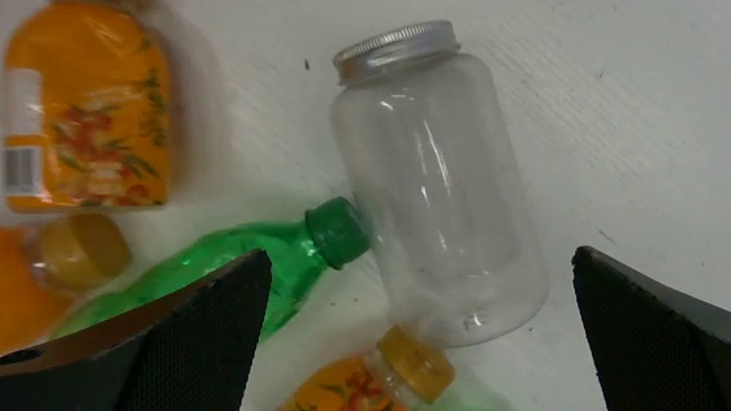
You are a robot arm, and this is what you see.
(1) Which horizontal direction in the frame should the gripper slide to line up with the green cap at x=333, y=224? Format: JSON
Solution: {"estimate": "left"}
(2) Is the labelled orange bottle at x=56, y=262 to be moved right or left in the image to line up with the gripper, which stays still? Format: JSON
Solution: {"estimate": "right"}
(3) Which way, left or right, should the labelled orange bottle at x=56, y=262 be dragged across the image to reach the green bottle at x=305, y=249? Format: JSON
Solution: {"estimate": "right"}
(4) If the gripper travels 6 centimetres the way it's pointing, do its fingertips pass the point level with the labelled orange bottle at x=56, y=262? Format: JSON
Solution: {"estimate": true}
